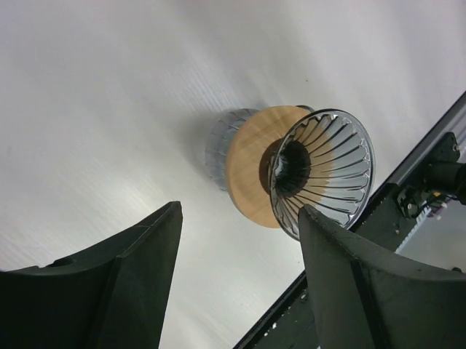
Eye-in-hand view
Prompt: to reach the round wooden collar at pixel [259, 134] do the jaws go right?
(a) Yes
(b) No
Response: a

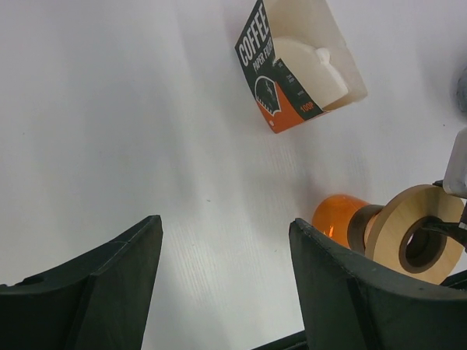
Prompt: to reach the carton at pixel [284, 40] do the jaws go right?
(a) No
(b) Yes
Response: b

